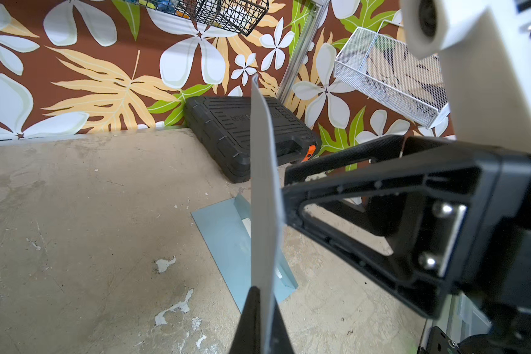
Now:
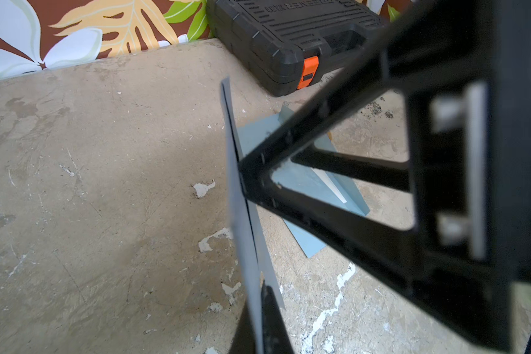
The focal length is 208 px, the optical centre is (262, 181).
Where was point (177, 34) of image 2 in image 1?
[156, 121]
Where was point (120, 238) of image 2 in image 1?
[80, 314]
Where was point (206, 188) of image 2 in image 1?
[167, 264]
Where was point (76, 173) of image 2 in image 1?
[42, 247]
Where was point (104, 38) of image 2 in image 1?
[89, 119]
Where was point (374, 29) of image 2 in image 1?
[309, 142]
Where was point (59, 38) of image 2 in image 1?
[46, 117]
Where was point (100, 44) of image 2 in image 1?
[83, 123]
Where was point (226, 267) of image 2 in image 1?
[178, 340]
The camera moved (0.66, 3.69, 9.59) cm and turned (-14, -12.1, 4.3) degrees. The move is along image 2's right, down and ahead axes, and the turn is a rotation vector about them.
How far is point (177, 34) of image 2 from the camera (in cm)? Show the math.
Match in image 1: (156, 121)
Lens distortion: small, but non-square pixels can throw off triangulation
Depth by eye ≈ 47.8 cm
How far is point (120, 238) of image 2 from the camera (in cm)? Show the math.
Match in image 1: (80, 314)
Lens distortion: small, but non-square pixels can throw off triangulation
Depth by eye ≈ 24.0 cm
